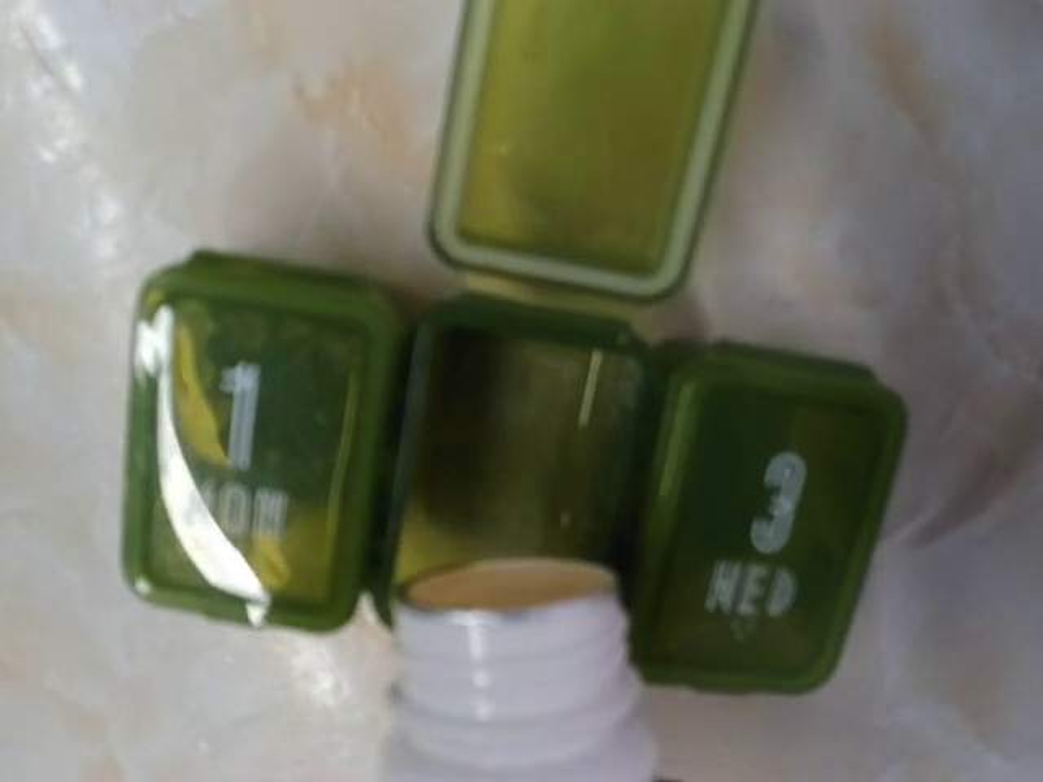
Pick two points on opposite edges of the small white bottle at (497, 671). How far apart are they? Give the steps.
Actual size ≈ 2.2 cm
Opposite edges: (401, 671), (633, 671)
Size in pixels = 633 − 401 = 232 px
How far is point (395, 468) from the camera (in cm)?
9.2
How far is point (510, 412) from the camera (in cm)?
11.0
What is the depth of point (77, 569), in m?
0.116
